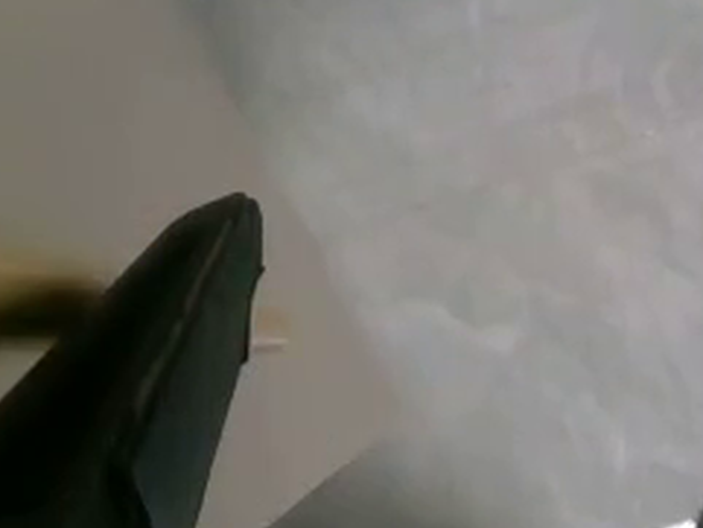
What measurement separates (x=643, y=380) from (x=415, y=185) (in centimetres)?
25.2

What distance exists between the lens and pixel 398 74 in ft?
2.697

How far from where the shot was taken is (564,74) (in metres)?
0.803

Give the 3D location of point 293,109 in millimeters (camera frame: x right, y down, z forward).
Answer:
(-45, -132, 830)

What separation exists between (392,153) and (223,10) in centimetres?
19.0

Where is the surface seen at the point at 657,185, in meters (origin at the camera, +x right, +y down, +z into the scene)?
(0.260, -0.068, 0.779)

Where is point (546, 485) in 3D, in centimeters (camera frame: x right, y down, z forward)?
(16.0, 18.1, 76.6)

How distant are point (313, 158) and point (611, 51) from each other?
0.272m

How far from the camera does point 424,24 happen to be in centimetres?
82.3

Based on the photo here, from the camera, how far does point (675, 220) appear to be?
0.773 meters

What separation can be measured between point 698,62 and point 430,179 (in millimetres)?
256

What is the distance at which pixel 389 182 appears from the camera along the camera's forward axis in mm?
812

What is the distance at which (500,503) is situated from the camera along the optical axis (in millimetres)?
770

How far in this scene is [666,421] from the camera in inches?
29.76

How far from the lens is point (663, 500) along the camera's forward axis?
0.752 meters

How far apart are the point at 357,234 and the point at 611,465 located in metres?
0.284

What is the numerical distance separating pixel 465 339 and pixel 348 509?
164 millimetres

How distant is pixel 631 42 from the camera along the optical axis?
31.40 inches
